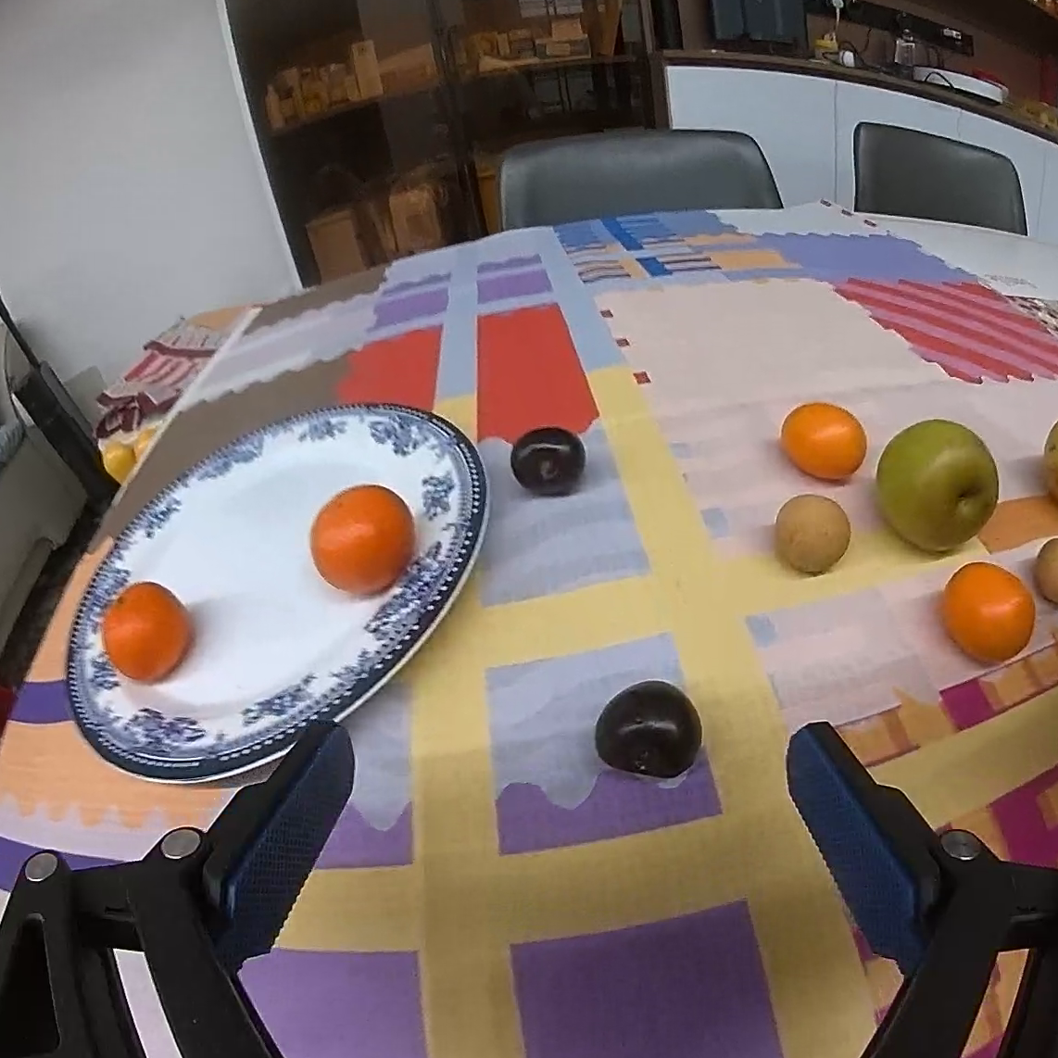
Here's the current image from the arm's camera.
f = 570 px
**Hit the plate seen at 243,747 sideways toward the nearest side edge of the frame. Which way is that, left or right?**
left

**Splitting the photo down the middle, which half would be wrong to throw away if the part of the plate seen at 243,747 is needed, left or right?**
left

